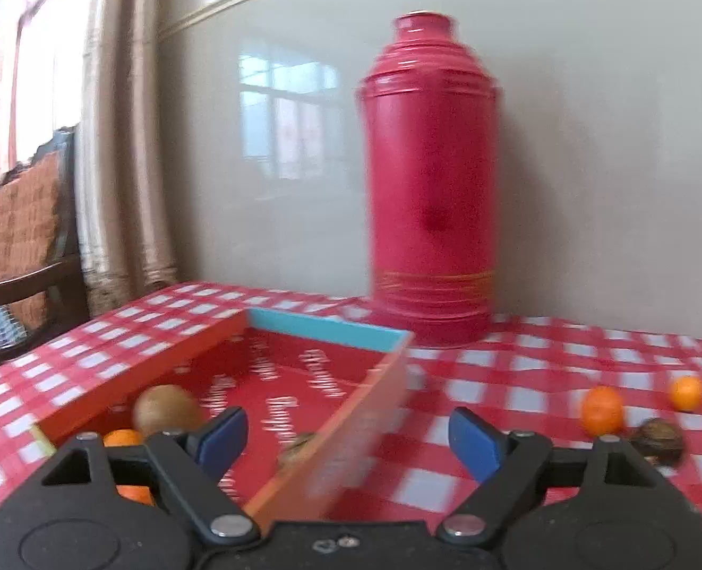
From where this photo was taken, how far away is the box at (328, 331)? Depth: 13.3 in.
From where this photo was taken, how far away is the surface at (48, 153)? Depth: 29.9 in.
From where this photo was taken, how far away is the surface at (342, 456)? Depth: 8.2 in.
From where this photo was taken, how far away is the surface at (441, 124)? Depth: 13.1 in.
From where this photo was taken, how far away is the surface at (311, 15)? Depth: 20.4 in.
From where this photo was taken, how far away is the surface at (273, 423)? Depth: 11.3 in.
